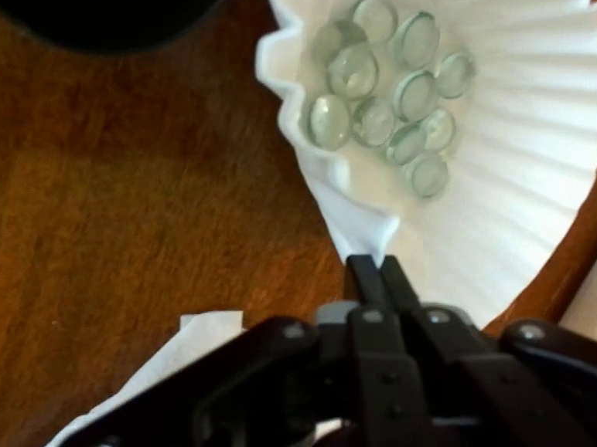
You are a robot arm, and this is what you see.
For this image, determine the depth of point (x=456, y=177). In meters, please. 0.225
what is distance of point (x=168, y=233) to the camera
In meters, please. 0.205
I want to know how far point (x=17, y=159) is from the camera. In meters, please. 0.171
